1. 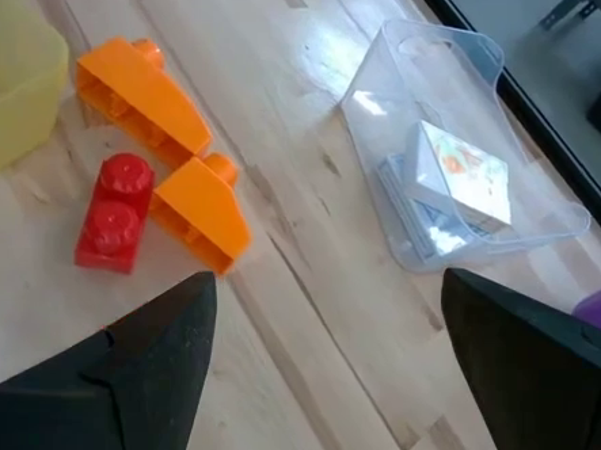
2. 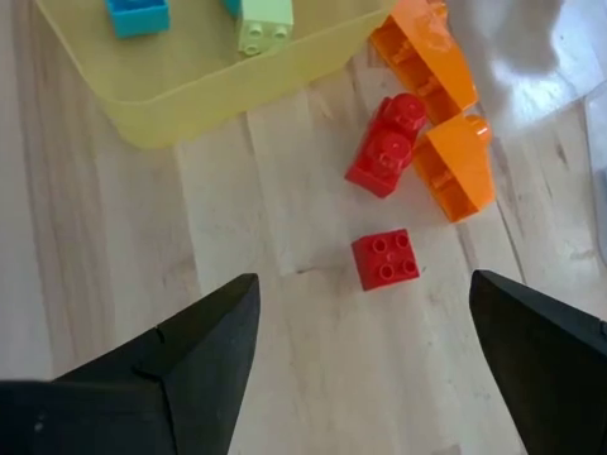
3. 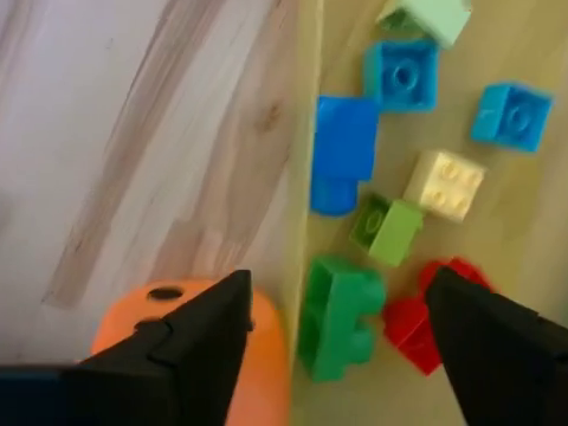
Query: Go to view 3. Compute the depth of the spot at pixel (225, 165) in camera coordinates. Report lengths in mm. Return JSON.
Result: {"result_mm": 206}
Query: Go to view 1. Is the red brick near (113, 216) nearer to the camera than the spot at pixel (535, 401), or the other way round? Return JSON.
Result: {"result": "spot at pixel (535, 401)"}
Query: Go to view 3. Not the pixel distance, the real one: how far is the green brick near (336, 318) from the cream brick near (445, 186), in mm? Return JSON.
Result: {"result_mm": 94}
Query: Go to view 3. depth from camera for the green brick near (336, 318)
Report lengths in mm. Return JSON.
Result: {"result_mm": 205}
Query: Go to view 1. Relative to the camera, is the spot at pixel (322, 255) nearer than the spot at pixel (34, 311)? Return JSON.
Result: {"result": false}
